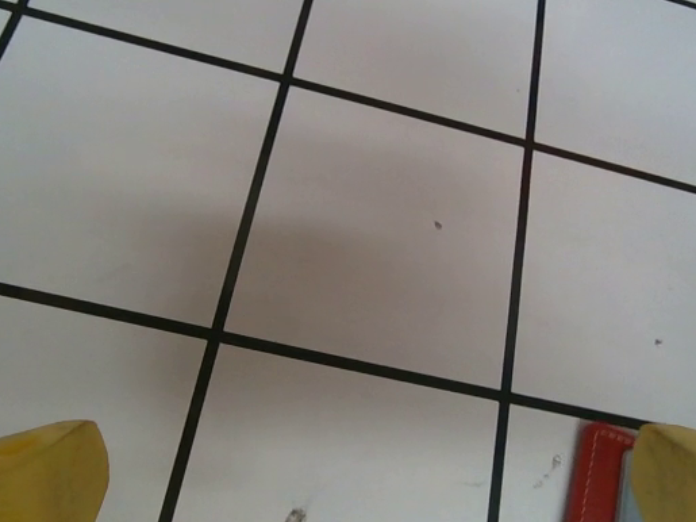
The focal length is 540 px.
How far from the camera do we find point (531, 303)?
194 mm

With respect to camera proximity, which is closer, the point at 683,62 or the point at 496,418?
the point at 496,418

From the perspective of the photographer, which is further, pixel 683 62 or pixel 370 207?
pixel 683 62

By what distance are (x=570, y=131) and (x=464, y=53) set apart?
5.5 cm

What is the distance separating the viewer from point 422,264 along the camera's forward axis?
0.19m

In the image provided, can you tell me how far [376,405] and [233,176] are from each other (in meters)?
0.09

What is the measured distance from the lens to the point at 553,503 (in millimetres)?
175

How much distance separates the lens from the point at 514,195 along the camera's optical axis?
0.673ft

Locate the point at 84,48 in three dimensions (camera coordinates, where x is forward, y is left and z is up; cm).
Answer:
(19.6, 9.7, 7.8)

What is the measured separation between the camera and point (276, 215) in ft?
0.62

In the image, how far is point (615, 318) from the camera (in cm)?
19.7

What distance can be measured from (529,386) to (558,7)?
0.17 meters

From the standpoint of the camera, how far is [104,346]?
0.17 meters

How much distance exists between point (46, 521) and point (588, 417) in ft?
0.55

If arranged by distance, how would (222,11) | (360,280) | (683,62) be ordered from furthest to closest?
1. (683,62)
2. (222,11)
3. (360,280)

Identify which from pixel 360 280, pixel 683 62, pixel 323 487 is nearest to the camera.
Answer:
pixel 323 487

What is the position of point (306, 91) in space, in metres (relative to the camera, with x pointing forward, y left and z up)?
(0.205, 0.016, 0.065)

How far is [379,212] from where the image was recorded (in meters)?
0.20

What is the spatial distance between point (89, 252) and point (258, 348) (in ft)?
0.21

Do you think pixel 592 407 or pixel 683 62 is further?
pixel 683 62

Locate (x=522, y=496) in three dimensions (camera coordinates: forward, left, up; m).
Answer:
(0.174, -0.057, -0.077)

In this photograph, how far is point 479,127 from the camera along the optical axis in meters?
0.21

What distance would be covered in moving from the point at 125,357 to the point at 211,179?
0.217ft
